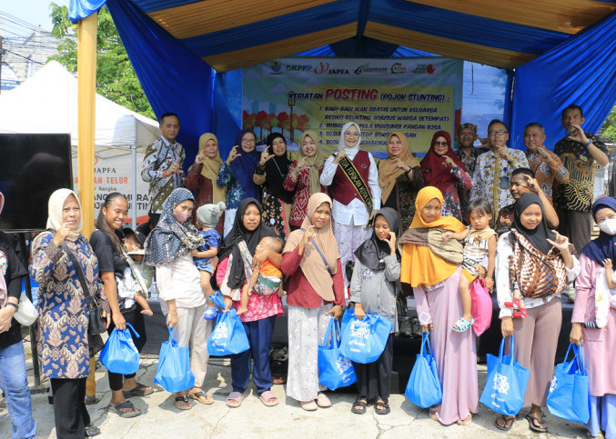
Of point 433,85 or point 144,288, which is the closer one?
point 144,288

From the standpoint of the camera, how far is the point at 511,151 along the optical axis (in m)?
4.74

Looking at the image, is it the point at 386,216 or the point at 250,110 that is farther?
the point at 250,110

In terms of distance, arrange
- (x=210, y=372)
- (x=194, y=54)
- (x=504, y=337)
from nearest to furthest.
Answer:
(x=504, y=337)
(x=210, y=372)
(x=194, y=54)

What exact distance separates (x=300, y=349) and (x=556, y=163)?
2.92 m

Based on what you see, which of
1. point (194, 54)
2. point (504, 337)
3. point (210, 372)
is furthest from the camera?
point (194, 54)

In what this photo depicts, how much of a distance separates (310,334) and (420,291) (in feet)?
2.81

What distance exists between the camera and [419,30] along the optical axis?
534 cm

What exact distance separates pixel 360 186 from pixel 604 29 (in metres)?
2.60

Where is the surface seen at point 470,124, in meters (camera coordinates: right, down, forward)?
(1.84, -1.07, 5.55)

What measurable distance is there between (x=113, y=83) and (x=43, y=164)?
28.0 feet

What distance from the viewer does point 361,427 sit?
11.1ft

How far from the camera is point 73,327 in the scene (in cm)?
296

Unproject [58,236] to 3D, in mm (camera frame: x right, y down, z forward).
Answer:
(-1447, 100, 2832)

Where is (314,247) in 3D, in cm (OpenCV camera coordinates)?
(5, 21, 359)

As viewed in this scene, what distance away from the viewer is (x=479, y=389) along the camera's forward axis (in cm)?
399

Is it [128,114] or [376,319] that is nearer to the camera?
[376,319]

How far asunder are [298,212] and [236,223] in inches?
55.7

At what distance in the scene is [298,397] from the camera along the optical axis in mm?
3593

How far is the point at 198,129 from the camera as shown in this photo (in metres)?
6.02

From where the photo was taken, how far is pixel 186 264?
359 cm

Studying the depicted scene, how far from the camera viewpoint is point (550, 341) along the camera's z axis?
3.32m

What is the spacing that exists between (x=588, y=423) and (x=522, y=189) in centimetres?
167
